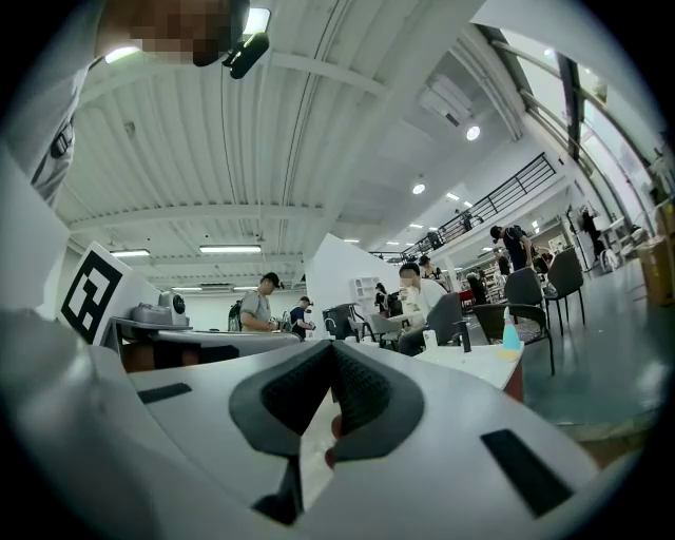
Which of the spot at pixel column 309, row 158 and the spot at pixel column 295, row 197 is the camera farther from? Answer in a sentence. -> When the spot at pixel column 309, row 158 and the spot at pixel column 295, row 197 are compared by camera distance, the farther is the spot at pixel column 295, row 197.
Between the spot at pixel column 293, row 207 and the spot at pixel column 330, row 121, which is further from where the shot was taken? Answer in a sentence. -> Between the spot at pixel column 293, row 207 and the spot at pixel column 330, row 121, the one that lies farther from the camera is the spot at pixel column 293, row 207.
Give an estimate of the distance between the spot at pixel column 335, row 179 and the spot at pixel column 309, row 158. (in m) Answer in a sentence. -> The spot at pixel column 335, row 179 and the spot at pixel column 309, row 158 are 0.44m apart.
Given the spot at pixel column 431, row 272 and the spot at pixel column 300, row 224, return the one farther from the camera. Answer in a sentence. -> Between the spot at pixel column 431, row 272 and the spot at pixel column 300, row 224, the greater distance from the camera belongs to the spot at pixel column 300, row 224.
distance from camera to the spot at pixel column 335, row 179, in m? Answer in a sentence. -> Looking through the camera, the spot at pixel column 335, row 179 is about 1.96m away.
